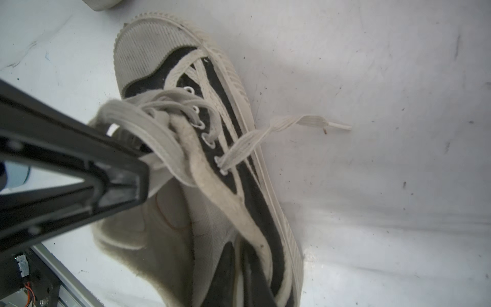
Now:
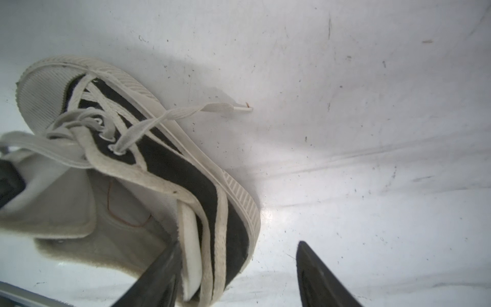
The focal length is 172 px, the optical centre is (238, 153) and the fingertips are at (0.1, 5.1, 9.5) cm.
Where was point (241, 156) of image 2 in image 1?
[308, 191]
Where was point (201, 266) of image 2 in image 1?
out of view
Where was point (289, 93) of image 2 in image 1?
[385, 123]
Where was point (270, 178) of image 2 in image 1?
[342, 226]
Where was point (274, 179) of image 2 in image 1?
[347, 227]
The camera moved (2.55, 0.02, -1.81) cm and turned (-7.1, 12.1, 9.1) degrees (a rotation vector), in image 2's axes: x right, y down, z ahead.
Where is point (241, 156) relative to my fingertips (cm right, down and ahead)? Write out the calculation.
In image 1: (308, 191)
Lens distortion: small
Corrected for the turn = (308, 191) rotated by (7.1, -12.1, -9.1) degrees = (271, 160)
Parallax in x = 271 - 241 = 30 px
Pixels from centre = 271 - 238 = 33 px
Depth = (focal length * move right - pixels from centre * move ahead) / parallax = (172 * 2.55 - 33 * (-1.81)) / 30 = (438.6 - (-59.73)) / 30 = 498.33 / 30 = 16.6 cm
Right of the camera = (x - centre x) * depth / focal length = (241 - 238) * 16.6 / 172 = 0.3 cm
Down from the camera = (y - centre y) * depth / focal length = (156 - 153) * 16.6 / 172 = 0.3 cm
From the fingertips = (right, down, depth) - fingertips = (0.3, 0.3, 16.6) - (0.1, 5.1, 9.5) = (0.2, -4.8, 7.1) cm
Between the fingers? no
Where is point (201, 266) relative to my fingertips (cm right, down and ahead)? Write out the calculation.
In image 1: out of view, so can't triangulate
Depth ≈ 10.6 cm
Right of the camera ≈ -2.3 cm
Down from the camera ≈ 6.5 cm
From the fingertips = (right, down, depth) - fingertips = (-2.3, 6.5, 10.6) - (0.1, 5.1, 9.5) = (-2.4, 1.4, 1.1) cm
Between the fingers? no
